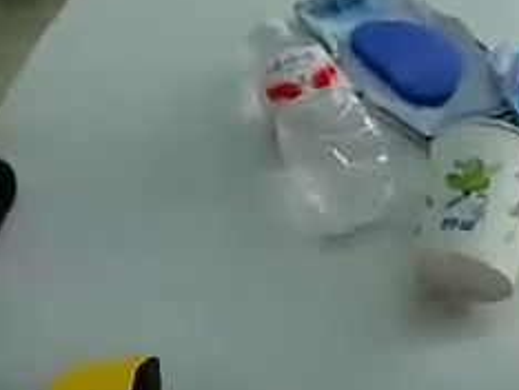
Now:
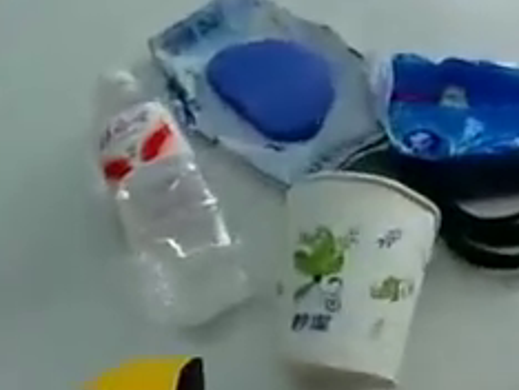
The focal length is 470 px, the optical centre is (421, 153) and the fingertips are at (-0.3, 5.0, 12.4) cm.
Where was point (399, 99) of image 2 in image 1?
out of view
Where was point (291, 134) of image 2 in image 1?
[425, 99]
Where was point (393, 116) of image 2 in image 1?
out of view
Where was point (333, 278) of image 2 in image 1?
[481, 194]
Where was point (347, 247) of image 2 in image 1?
[493, 172]
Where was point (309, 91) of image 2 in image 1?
[441, 68]
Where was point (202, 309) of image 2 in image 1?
[347, 221]
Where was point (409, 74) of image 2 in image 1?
out of view
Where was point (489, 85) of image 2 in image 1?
out of view
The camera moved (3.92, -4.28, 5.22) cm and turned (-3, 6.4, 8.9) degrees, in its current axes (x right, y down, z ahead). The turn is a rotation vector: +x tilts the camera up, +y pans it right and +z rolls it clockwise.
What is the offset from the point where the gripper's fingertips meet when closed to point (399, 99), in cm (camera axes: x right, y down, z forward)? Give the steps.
Match in image 1: out of view, so can't triangulate
Depth by eye ≈ 27.4 cm
Right of the camera = (x − centre x) × depth / focal length = (399 − 421) × 27.4 / 470 = -1.3 cm
Down from the camera = (y − centre y) × depth / focal length = (99 − 153) × 27.4 / 470 = -3.1 cm
From the fingertips = (right, down, depth) − fingertips = (-1.3, -3.1, 27.4) − (-0.3, 5.0, 12.4) = (-1.0, -8.1, 15.0) cm
Would closing now pinch that exact spot? no
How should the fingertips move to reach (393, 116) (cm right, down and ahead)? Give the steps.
Match in image 1: out of view, so can't triangulate
Depth by eye ≈ 26.6 cm
Right of the camera = (x − centre x) × depth / focal length = (393 − 421) × 26.6 / 470 = -1.6 cm
Down from the camera = (y − centre y) × depth / focal length = (116 − 153) × 26.6 / 470 = -2.1 cm
From the fingertips = (right, down, depth) − fingertips = (-1.6, -2.1, 26.6) − (-0.3, 5.0, 12.4) = (-1.3, -7.1, 14.2) cm
Would closing now pinch that exact spot? no
